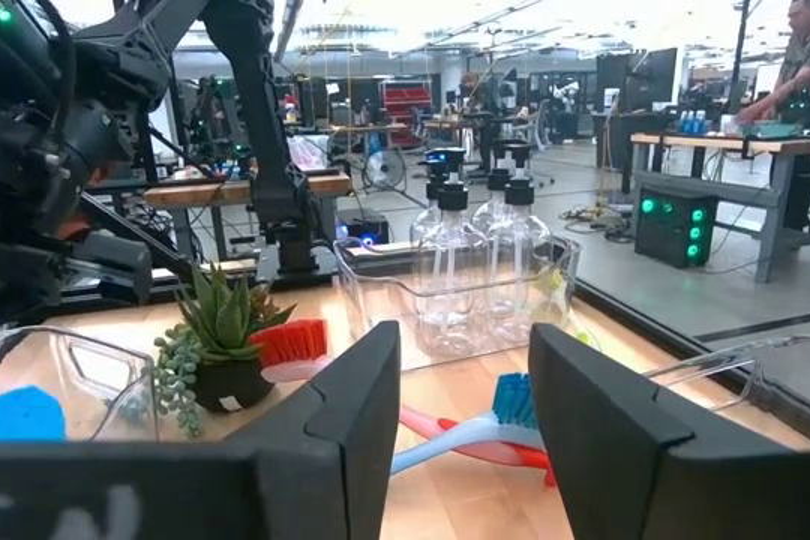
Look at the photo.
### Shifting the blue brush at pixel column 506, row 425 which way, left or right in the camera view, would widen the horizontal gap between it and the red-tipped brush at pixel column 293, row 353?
Right

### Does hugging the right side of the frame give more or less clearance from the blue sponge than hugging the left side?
More

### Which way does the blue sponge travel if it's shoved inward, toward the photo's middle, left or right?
Right

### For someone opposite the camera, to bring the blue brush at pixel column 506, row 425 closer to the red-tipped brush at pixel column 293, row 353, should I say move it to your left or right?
Right

